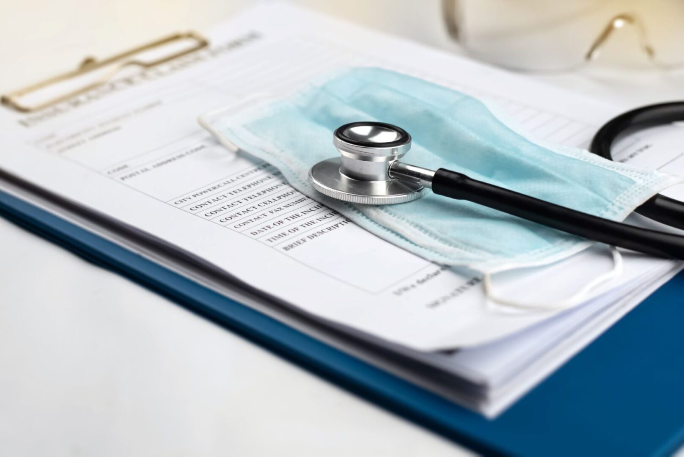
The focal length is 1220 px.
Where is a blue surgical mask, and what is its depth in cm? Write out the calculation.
Location: (443, 146)
Opposite edges: (213, 119), (630, 211)
Span in the image = √((630 − 213)² + (211 − 119)²) = 427 px
Real span ≈ 16.3 cm
Depth = focal length × real span / span in the image = 1220 × 16.3 / 427 = 46.6 cm
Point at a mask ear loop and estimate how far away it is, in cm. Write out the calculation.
Location: (561, 303)
Opposite edges: (487, 301), (622, 273)
Span in the image = √((622 − 487)² + (301 − 273)²) = 138 px
Real span ≈ 4.4 cm
Depth = focal length × real span / span in the image = 1220 × 4.4 / 138 = 38.9 cm
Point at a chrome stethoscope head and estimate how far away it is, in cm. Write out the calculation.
Location: (367, 166)
Opposite edges: (312, 166), (429, 170)
Span in the image = √((429 − 312)² + (170 − 166)²) = 117 px
Real span ≈ 4.3 cm
Depth = focal length × real span / span in the image = 1220 × 4.3 / 117 = 44.8 cm
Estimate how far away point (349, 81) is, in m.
0.521
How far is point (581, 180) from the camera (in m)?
0.441
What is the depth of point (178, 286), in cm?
41.7
